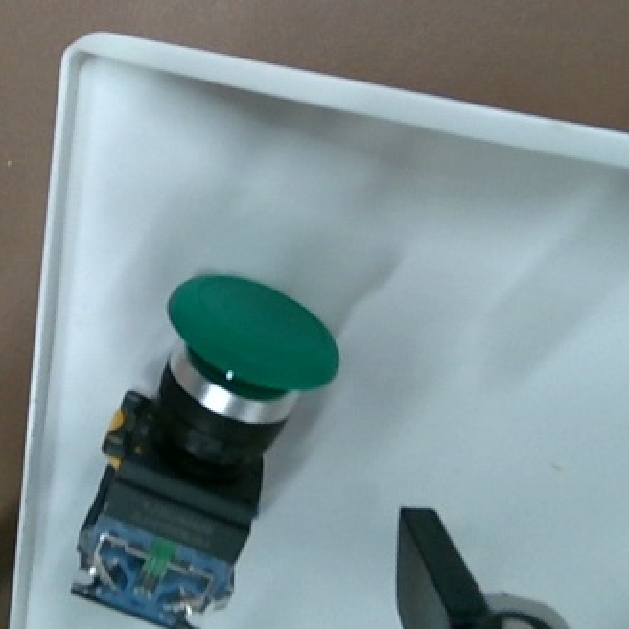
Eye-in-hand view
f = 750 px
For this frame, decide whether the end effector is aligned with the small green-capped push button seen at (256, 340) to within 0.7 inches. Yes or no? no
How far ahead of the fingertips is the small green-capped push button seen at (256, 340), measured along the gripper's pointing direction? 2.4 centimetres ahead.
